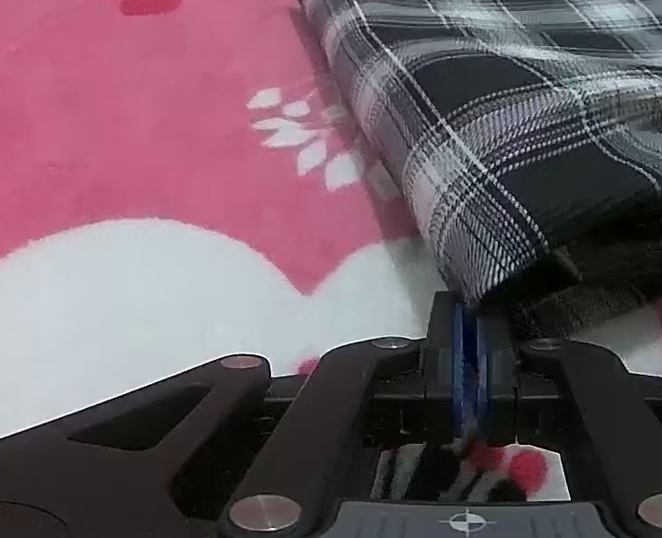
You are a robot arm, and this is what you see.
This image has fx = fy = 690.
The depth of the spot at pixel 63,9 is 32.0 centimeters.
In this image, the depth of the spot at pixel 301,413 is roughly 8.6 centimeters.
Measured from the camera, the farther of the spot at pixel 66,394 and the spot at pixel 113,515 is the spot at pixel 66,394.
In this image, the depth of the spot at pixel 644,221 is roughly 16.0 centimeters.
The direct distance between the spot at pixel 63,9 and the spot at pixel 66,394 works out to 24.7 centimeters.
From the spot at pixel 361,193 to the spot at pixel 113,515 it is 15.7 centimeters.
